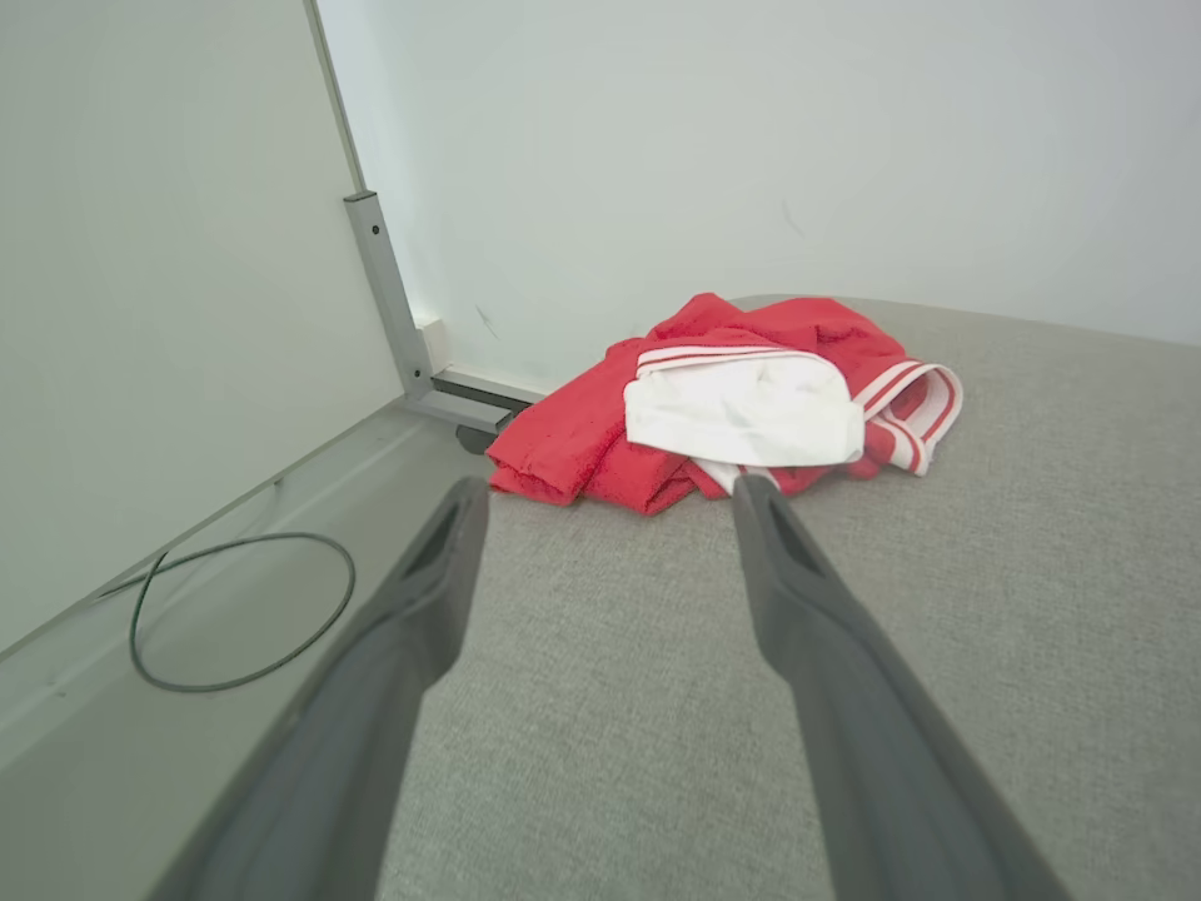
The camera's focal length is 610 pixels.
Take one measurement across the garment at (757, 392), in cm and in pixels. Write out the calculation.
Actual span: about 23.0 cm
Opposite edges: (505, 428), (940, 366)
Span in the image = sqrt((940 - 505)^2 + (428 - 366)^2) = 439 px
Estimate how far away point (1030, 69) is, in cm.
47.9
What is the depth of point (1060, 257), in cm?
53.2
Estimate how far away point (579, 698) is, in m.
0.221
